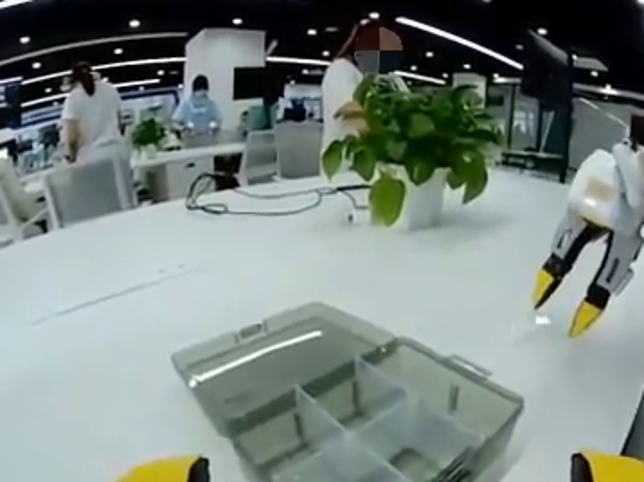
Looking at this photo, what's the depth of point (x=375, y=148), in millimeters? Estimated at 694 mm.
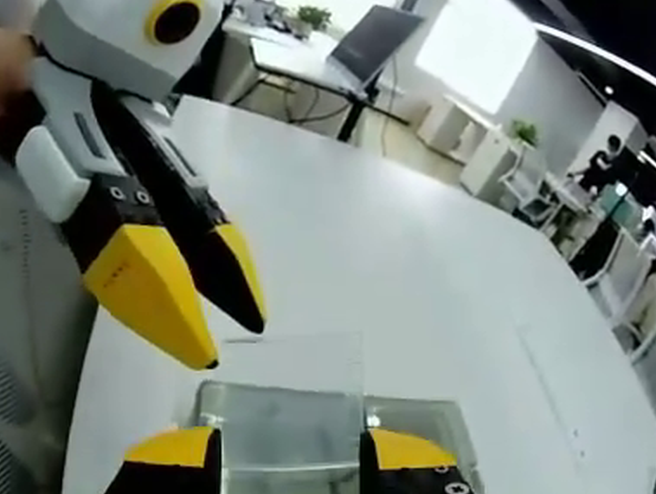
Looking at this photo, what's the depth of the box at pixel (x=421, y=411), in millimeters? Estimated at 283 mm.
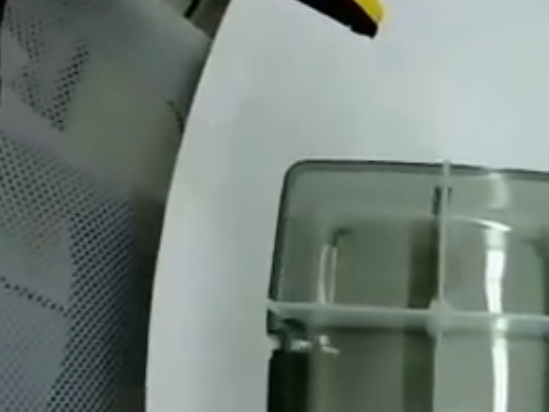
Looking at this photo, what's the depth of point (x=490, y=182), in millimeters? Estimated at 147 mm.
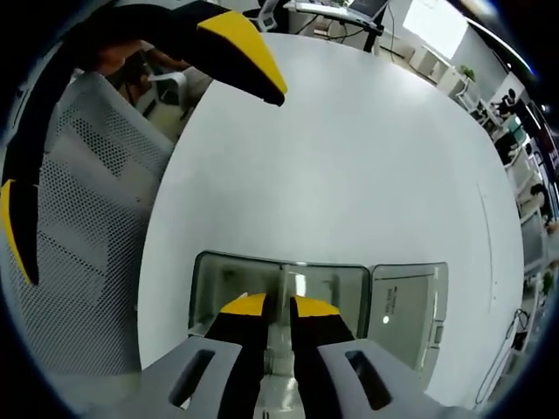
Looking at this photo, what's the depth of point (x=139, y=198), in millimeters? Estimated at 161 mm.
